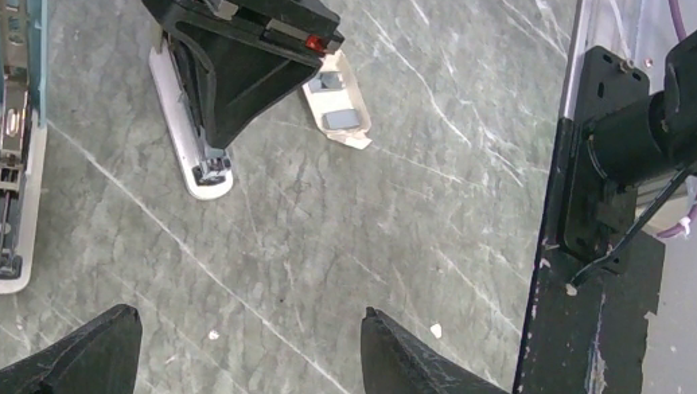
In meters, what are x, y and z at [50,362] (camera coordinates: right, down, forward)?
(-0.053, 0.029, 0.095)

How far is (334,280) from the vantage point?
1.276 feet

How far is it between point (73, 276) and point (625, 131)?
1.371 feet

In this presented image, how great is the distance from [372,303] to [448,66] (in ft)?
0.68

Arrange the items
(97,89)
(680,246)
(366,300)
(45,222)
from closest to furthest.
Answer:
1. (45,222)
2. (97,89)
3. (366,300)
4. (680,246)

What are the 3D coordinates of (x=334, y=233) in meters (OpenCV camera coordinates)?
(-0.010, 0.025, 0.399)

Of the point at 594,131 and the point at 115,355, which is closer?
the point at 115,355

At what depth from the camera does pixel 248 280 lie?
1.186 feet

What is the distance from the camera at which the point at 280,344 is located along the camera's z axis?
35.9 centimetres

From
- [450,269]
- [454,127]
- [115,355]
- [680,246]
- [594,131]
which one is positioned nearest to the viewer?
[115,355]

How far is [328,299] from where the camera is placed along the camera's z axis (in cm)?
38.3

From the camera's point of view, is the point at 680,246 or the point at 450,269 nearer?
the point at 450,269

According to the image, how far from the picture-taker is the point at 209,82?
0.29m

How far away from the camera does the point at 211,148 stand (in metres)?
0.35

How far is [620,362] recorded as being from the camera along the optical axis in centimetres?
47.7

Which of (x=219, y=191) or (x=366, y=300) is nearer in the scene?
(x=219, y=191)

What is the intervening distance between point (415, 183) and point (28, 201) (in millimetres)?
264

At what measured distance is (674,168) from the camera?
46.7 cm

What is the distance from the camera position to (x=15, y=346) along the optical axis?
0.952ft

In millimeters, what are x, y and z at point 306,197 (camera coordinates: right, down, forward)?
(-30, 0, 397)

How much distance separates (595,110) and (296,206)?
29.4 centimetres

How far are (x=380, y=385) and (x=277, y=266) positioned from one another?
0.846 ft

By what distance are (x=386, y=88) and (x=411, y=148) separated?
4.9 cm
